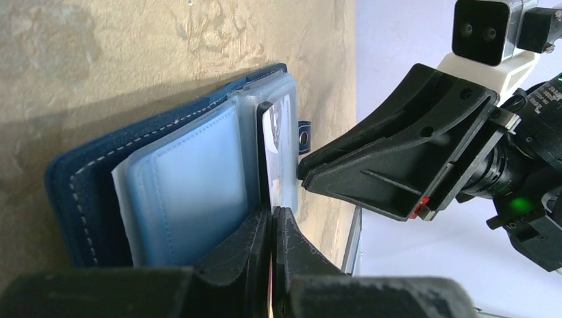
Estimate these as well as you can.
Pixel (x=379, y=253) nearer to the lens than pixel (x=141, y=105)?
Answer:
no
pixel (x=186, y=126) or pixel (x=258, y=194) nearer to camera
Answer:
pixel (x=186, y=126)
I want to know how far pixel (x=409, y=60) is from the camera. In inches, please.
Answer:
21
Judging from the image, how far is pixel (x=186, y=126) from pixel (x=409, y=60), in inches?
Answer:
21
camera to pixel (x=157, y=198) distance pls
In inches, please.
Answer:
3
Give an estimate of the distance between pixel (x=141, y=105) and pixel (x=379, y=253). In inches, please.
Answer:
31
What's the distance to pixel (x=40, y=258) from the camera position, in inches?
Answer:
3
